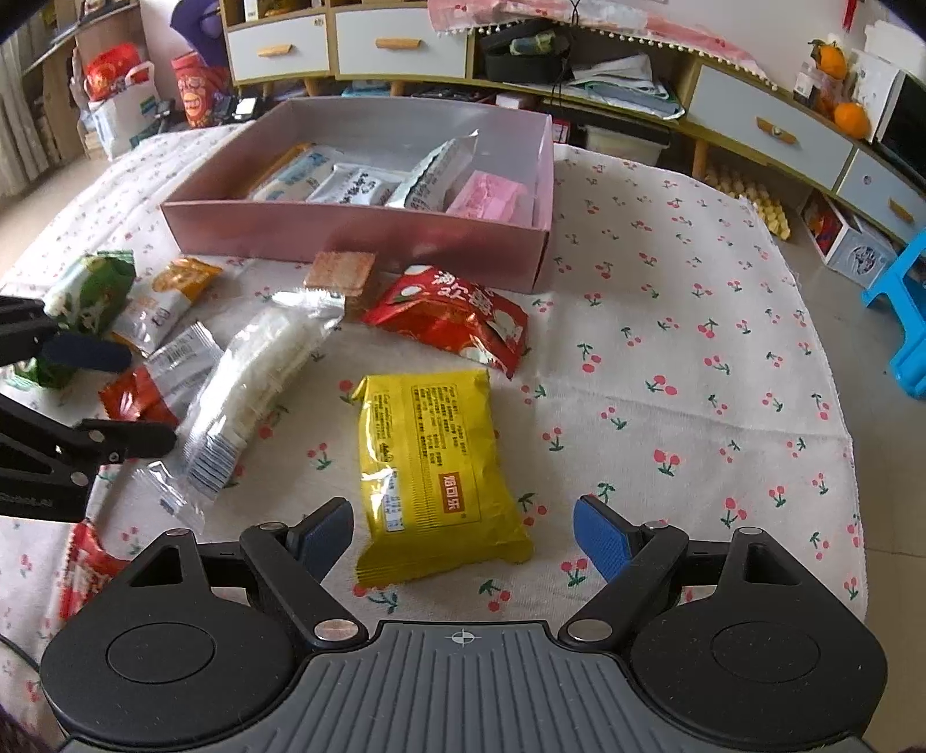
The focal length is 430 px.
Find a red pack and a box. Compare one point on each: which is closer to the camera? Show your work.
Red pack: pixel (432, 307), depth ~ 20.0 cm
Box: pixel (387, 131), depth ~ 34.1 cm
Depths: 20.0 < 34.1
Closer to the camera: red pack
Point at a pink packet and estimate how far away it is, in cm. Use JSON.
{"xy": [487, 197], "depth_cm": 24.9}
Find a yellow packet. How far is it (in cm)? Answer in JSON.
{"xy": [438, 505], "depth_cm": 14.9}
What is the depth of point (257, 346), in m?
0.18
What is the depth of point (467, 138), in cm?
28.9
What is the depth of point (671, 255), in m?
0.27
